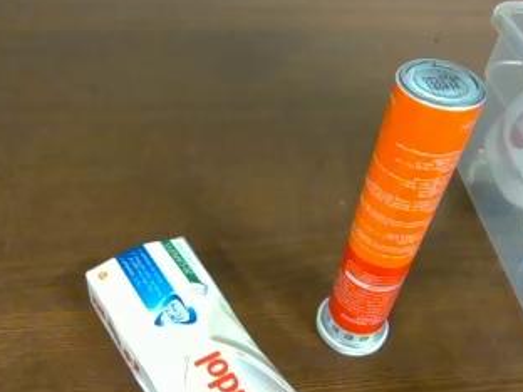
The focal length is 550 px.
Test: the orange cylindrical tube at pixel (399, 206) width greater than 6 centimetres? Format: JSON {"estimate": false}
